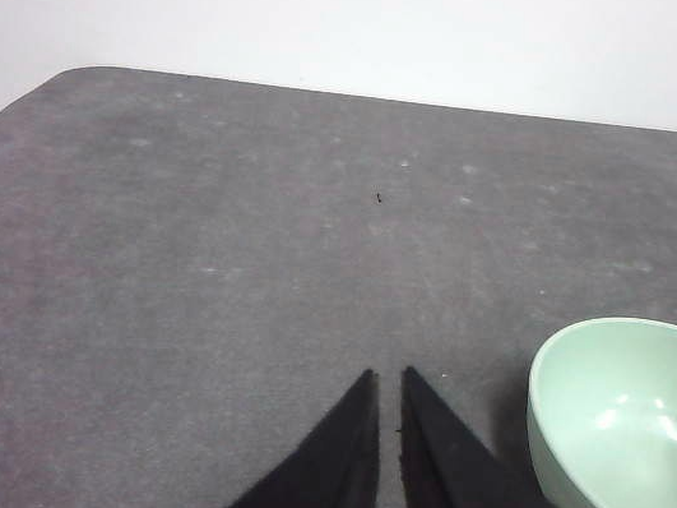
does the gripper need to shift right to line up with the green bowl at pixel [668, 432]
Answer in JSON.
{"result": true}

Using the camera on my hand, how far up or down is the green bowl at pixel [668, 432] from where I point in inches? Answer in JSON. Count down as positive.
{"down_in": 5}

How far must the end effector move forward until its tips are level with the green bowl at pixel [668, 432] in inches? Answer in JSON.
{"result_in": 5}

